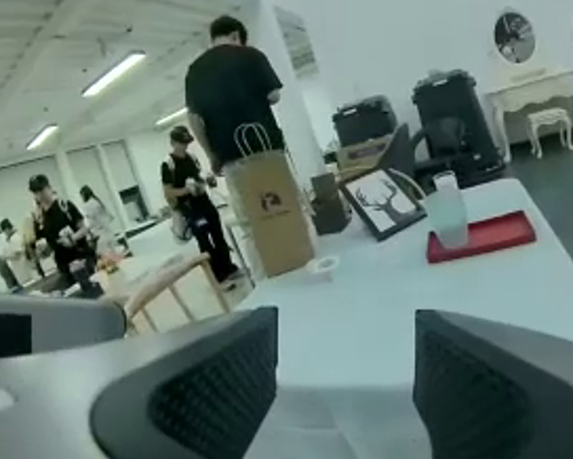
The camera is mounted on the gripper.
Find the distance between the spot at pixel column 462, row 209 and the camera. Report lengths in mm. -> 519 mm
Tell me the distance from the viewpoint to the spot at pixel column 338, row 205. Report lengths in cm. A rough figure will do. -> 89 cm
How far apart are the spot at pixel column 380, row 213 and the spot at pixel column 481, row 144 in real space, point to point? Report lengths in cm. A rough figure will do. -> 214 cm
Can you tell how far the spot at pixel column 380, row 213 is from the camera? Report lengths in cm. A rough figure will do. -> 75 cm
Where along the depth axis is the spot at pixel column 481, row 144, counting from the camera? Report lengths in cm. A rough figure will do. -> 225 cm
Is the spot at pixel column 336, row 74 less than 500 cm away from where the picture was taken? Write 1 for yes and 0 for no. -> 1
